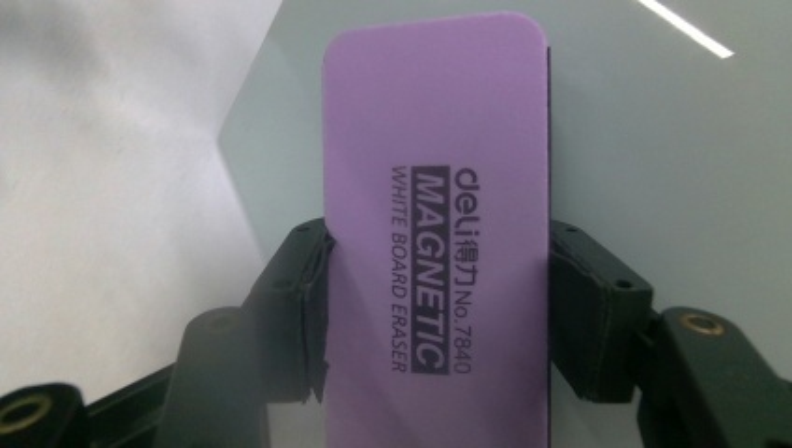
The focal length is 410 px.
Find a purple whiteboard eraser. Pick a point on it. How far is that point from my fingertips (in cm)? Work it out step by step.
Where the fingertips would meet: pixel (427, 247), depth ≈ 11.2 cm
Purple whiteboard eraser: pixel (436, 84), depth ≈ 8.4 cm
Forward = object depth − fingertip depth = 8.4 − 11.2 = -2.8 cm
Right of the fingertips ≈ 0.0 cm
Down from the fingertips ≈ -3.5 cm
Straight-line distance = √(forward² + right² + down²) = √((-2.8)² + 0.0² + (-3.5)²) = 4.5 cm
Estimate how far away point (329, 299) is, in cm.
9.1
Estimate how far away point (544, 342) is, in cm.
8.0
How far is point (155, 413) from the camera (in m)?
0.063
